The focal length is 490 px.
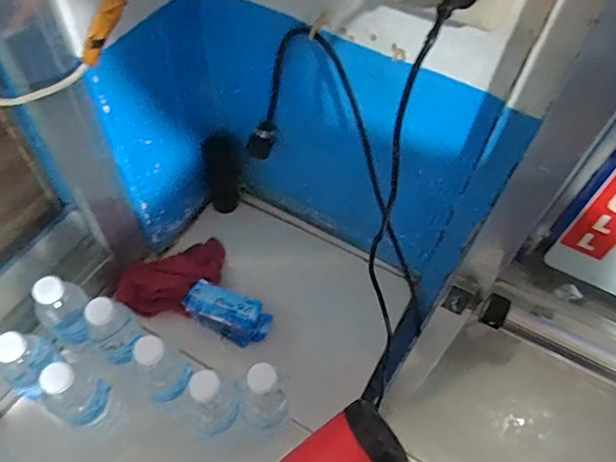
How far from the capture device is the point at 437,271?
789 millimetres

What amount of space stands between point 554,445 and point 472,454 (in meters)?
0.247

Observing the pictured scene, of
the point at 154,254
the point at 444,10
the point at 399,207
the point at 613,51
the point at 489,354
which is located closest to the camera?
the point at 444,10

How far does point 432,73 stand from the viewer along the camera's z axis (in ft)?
1.782

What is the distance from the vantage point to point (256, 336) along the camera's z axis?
0.736 m

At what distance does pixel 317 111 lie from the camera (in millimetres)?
683

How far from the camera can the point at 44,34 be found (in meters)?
0.476

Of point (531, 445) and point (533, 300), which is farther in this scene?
point (531, 445)

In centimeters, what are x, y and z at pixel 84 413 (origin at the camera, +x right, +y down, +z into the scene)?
(-25.7, 21.0, 56.4)

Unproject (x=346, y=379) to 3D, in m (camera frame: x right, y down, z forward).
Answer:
(0.059, 0.232, 0.765)

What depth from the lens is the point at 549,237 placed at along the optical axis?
5.532 feet

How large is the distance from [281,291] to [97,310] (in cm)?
31.8

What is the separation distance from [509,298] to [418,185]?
19.3 cm

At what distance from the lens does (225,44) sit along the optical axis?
0.670 meters

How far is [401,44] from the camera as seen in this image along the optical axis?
1.748ft

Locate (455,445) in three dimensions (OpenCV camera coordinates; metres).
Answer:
(0.477, 0.695, 1.594)

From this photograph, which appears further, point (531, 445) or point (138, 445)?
point (531, 445)

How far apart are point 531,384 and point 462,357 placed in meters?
0.213

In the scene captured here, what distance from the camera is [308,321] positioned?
0.785 m

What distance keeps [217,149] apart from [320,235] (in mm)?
229

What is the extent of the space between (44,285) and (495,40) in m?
0.551

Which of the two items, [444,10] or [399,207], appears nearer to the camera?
[444,10]

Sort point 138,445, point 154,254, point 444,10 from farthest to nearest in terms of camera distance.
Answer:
point 154,254 → point 138,445 → point 444,10
